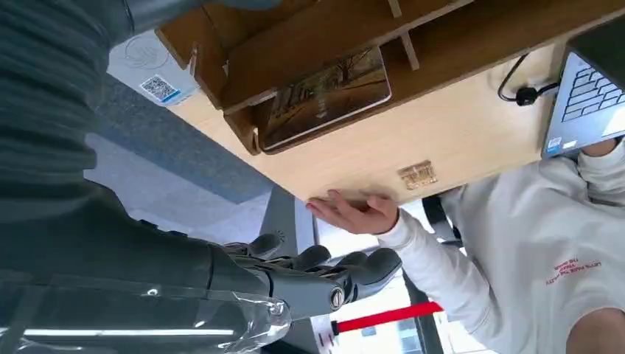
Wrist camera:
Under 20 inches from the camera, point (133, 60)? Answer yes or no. Yes
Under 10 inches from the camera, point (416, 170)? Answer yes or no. No
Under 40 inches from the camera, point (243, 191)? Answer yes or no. No
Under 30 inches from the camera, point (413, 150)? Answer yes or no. Yes
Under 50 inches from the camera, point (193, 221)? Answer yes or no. No
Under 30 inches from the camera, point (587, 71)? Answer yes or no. Yes
